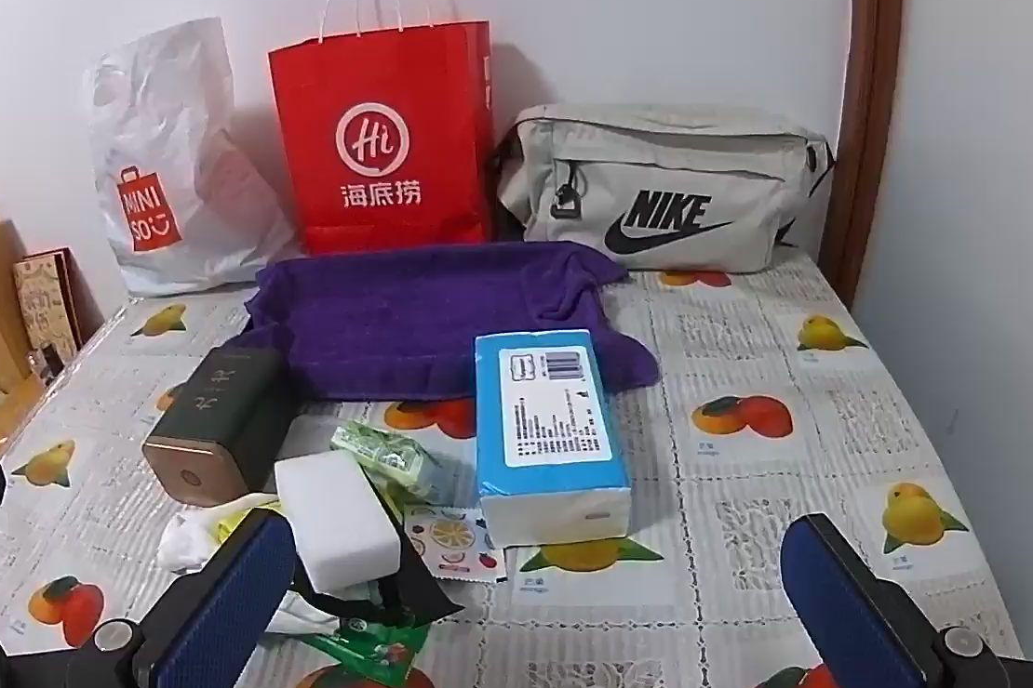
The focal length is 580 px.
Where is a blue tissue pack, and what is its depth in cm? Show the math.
Pixel: (550, 467)
Edges: (477, 441), (615, 433)
Size in the image = sqrt((615 - 477)^2 + (441 - 433)^2) = 138 px
Physical size ≈ 8.6 cm
Depth = focal length * physical size / size in the image = 580 * 8.6 / 138 = 36.1 cm
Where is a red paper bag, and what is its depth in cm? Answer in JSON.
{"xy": [384, 114], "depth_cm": 56.2}
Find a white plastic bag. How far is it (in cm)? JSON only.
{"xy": [193, 219], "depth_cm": 54.7}
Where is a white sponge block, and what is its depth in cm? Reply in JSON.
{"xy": [348, 542], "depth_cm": 27.5}
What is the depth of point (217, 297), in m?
0.620
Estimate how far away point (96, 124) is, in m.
0.477
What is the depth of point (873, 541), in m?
0.333
